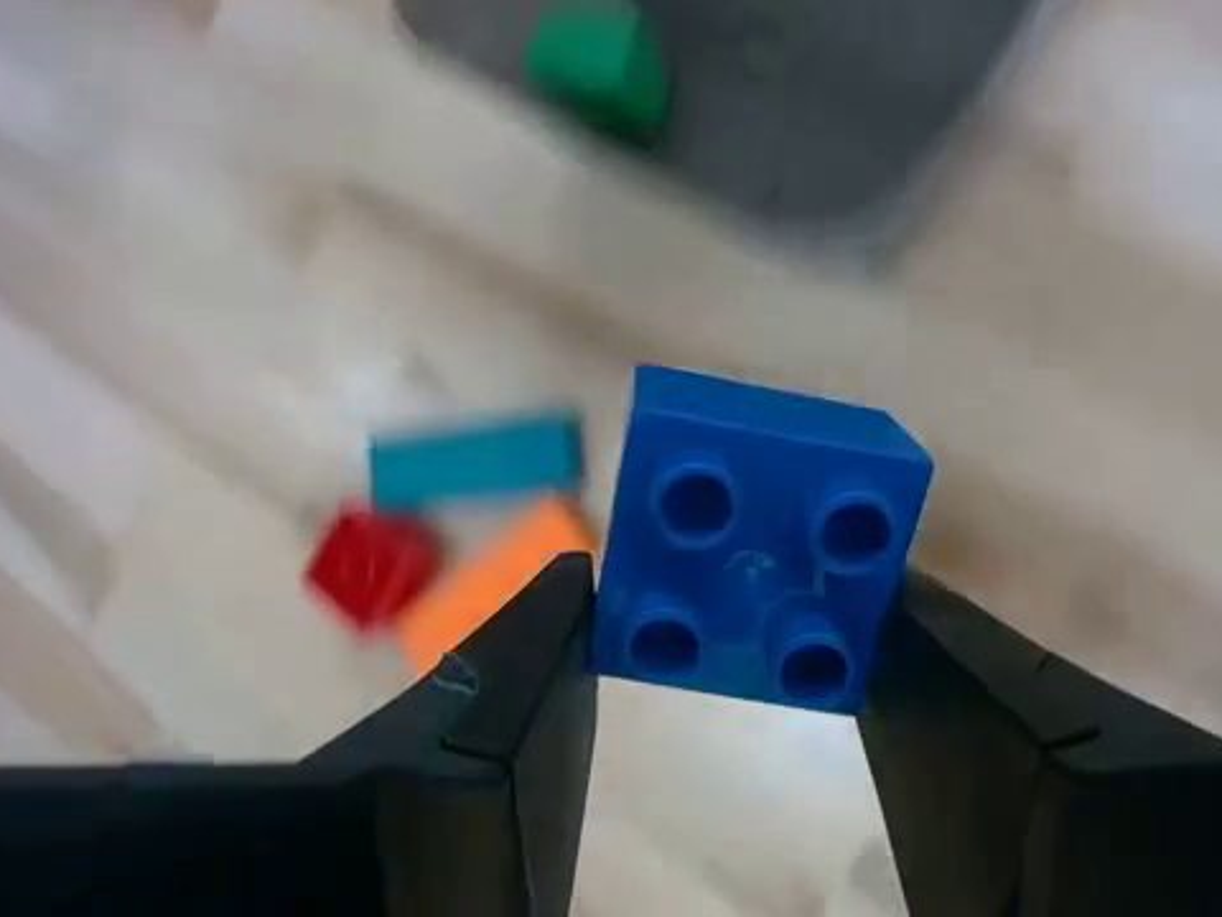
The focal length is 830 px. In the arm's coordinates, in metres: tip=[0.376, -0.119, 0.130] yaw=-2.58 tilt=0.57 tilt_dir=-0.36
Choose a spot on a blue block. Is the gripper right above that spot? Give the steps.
Blue block: pixel (772, 480)
Spot straight below the gripper: (739, 597)
Gap right in the image ≈ 0.011 m
Gap up in the image ≈ 0.013 m
Image right, in the arm's axes = (cos(yaw), sin(yaw)) = (cos(-2.58), sin(-2.58)) = (-0.846, -0.533)
Image up, in the arm's axes = (-sin(yaw), cos(yaw)) = (0.533, -0.846)
Move = gap right × image right + gap up × image up = 0.011 × (-0.846, -0.533) + 0.013 × (0.533, -0.846) = (-0.002, -0.017) m
Target = tip + move = (0.376, -0.119) + (-0.002, -0.017) = (0.374, -0.136) m
Distance to move = √((-0.002)² + (-0.017)²) = 0.017 m
Lined up (within 0.02 m)? 0.017 < 0.02, so yes
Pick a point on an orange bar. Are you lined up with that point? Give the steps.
Orange bar: pixel (467, 597)
Spot straight below the gripper: (739, 597)
Gap right in the image ≈ -0.122 m
Gap up in the image ≈ -0.014 m
Image right, in the arm's axes = (cos(yaw), sin(yaw)) = (cos(-2.58), sin(-2.58)) = (-0.846, -0.533)
Image up, in the arm's axes = (-sin(yaw), cos(yaw)) = (0.533, -0.846)
Move = gap right × image right + gap up × image up = -0.122 × (-0.846, -0.533) + (-0.014) × (0.533, -0.846) = (0.096, 0.077) m
Target = tip + move = (0.376, -0.119) + (0.096, 0.077) = (0.472, -0.042) m
Distance to move = √(0.096² + 0.077²) = 0.123 m
Lined up (within 0.02 m)? 0.123 ≥ 0.02, so no
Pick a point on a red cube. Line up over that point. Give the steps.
Red cube: pixel (375, 559)
Spot straight below the gripper: (739, 597)
Gap right in the image ≈ -0.153 m
Gap up in the image ≈ -0.003 m
Image right, in the arm's axes = (cos(yaw), sin(yaw)) = (cos(-2.58), sin(-2.58)) = (-0.846, -0.533)
Image up, in the arm's axes = (-sin(yaw), cos(yaw)) = (0.533, -0.846)
Move = gap right × image right + gap up × image up = -0.153 × (-0.846, -0.533) + (-0.003) × (0.533, -0.846) = (0.128, 0.084) m
Target = tip + move = (0.376, -0.119) + (0.128, 0.084) = (0.504, -0.035) m
Distance to move = √(0.128² + 0.084²) = 0.153 m
Lined up already (within 0.02 m)? 0.153 ≥ 0.02, so no
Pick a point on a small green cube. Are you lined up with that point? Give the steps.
Small green cube: pixel (596, 72)
Spot straight below the gripper: (739, 597)
Gap right in the image ≈ -0.066 m
Gap up in the image ≈ 0.135 m
Image right, in the arm's axes = (cos(yaw), sin(yaw)) = (cos(-2.58), sin(-2.58)) = (-0.846, -0.533)
Image up, in the arm's axes = (-sin(yaw), cos(yaw)) = (0.533, -0.846)
Move = gap right × image right + gap up × image up = -0.066 × (-0.846, -0.533) + 0.135 × (0.533, -0.846) = (0.128, -0.079) m
Target = tip + move = (0.376, -0.119) + (0.128, -0.079) = (0.504, -0.198) m
Distance to move = √(0.128² + (-0.079)²) = 0.150 m
Lined up (within 0.02 m)? 0.150 ≥ 0.02, so no
